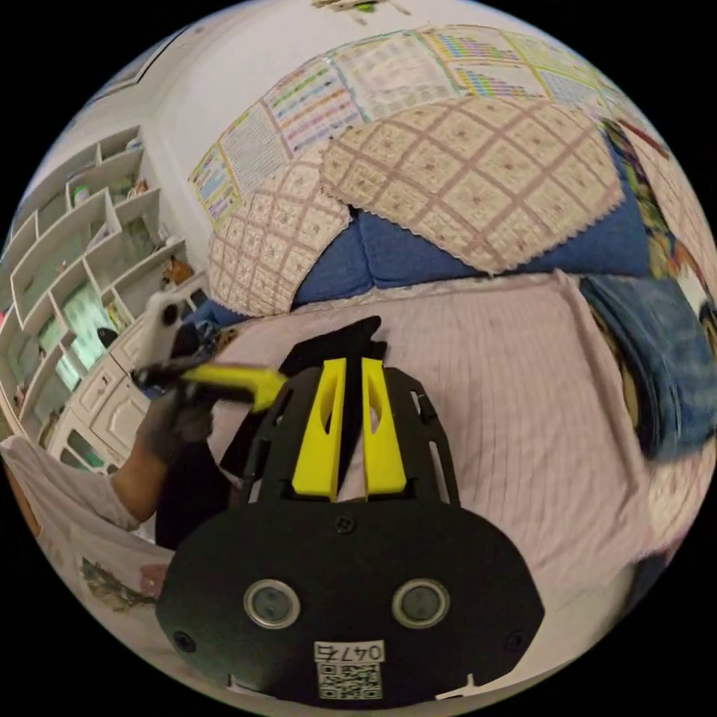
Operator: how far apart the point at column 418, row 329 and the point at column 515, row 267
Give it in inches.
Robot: 14.7 inches
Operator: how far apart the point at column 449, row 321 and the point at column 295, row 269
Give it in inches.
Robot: 25.5 inches
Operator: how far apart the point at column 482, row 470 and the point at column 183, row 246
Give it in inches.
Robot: 98.3 inches
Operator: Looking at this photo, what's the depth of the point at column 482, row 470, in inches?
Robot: 9.1 inches
